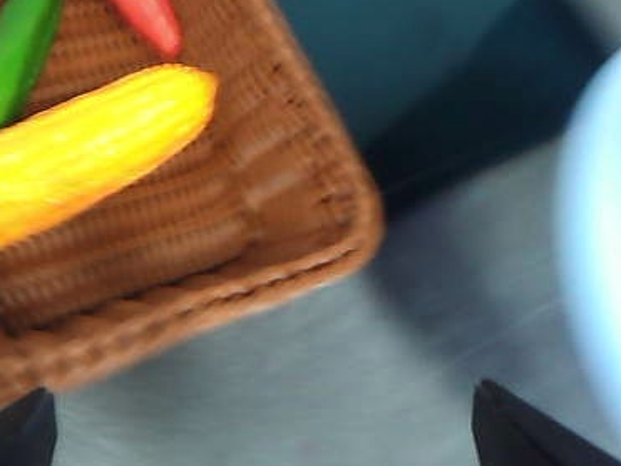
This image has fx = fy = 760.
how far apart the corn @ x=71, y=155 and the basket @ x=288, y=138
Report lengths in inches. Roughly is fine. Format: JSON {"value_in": 4}
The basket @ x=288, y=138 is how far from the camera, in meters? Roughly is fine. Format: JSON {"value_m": 0.35}
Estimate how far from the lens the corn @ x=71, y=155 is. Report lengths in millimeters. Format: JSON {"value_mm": 303}
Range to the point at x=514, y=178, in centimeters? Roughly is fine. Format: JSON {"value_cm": 45}
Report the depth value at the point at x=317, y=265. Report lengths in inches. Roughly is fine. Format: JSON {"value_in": 12}
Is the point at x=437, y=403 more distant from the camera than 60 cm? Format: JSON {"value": false}
